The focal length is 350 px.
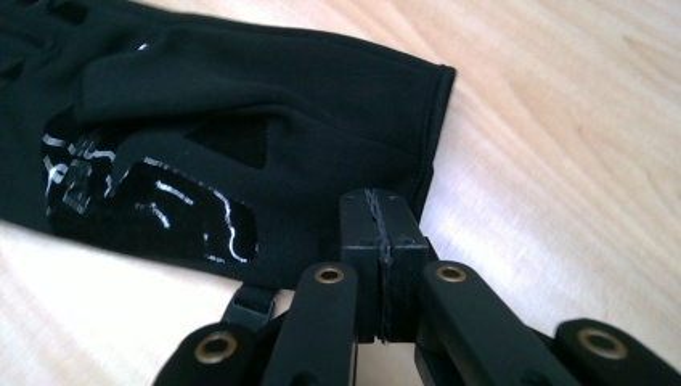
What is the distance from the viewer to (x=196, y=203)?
99mm

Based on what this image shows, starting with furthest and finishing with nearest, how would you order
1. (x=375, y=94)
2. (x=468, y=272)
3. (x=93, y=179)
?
(x=375, y=94) > (x=93, y=179) > (x=468, y=272)

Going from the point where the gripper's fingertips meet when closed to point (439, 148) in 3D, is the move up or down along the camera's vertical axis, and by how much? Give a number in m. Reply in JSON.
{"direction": "up", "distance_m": 0.022}

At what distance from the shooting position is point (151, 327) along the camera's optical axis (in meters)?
0.107

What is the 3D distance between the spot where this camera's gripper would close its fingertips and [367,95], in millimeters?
43

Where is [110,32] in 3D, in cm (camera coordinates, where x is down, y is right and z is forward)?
(-6.4, -9.2, 13.9)

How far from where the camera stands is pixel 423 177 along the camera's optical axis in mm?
112

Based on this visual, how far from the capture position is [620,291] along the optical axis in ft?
0.375

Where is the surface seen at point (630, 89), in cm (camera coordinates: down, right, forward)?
(-4.3, 12.0, 14.3)

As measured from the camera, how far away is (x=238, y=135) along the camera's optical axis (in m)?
0.116

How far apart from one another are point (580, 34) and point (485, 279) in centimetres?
12.1

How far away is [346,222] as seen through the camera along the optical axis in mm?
84

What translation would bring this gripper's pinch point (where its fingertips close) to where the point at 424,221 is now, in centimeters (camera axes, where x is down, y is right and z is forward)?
(0.3, 2.0, 0.8)

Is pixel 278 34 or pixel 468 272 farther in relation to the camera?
pixel 278 34

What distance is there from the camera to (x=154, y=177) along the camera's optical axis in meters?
0.103

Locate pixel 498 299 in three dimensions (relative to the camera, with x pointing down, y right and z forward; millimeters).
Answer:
(19, 28, 61)

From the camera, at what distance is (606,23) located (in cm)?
15.6

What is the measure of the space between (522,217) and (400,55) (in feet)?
0.243

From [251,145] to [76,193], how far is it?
0.169 ft

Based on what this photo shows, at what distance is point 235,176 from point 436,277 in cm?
6.6

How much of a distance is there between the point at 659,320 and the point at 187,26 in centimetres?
19.7

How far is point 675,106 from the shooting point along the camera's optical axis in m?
0.139

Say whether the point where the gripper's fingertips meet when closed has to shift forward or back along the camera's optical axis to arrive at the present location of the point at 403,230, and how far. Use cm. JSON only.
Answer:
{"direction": "back", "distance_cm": 3.4}

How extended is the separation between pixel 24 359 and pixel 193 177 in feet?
0.238

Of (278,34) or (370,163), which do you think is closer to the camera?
(370,163)

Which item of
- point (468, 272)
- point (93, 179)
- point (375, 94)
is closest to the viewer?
point (468, 272)
